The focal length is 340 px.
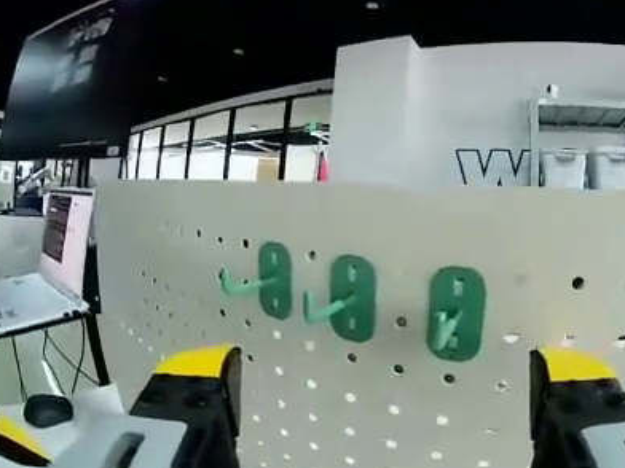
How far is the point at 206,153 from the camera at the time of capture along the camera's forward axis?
16.135 ft

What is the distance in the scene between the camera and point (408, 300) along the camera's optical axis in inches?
5.85

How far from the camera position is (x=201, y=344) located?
0.249 metres

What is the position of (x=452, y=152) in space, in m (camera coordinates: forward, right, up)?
(2.421, 1.084, 0.638)

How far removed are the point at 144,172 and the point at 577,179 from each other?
669.1cm

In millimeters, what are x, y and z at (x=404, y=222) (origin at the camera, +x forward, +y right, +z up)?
(148, 41, 5)

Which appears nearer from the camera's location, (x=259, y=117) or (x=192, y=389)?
(x=192, y=389)

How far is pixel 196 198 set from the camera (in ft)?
0.780

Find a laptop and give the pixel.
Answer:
(34,282)

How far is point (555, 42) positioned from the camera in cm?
185.3

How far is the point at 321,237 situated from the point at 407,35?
9.900ft

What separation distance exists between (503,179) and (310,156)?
2229mm

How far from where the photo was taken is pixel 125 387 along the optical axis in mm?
389

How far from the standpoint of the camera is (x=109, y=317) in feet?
1.272

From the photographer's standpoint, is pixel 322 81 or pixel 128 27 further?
pixel 322 81

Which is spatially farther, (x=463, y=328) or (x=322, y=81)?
(x=322, y=81)

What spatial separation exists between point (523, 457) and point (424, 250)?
12.3 cm

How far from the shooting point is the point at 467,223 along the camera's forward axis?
13.1 centimetres
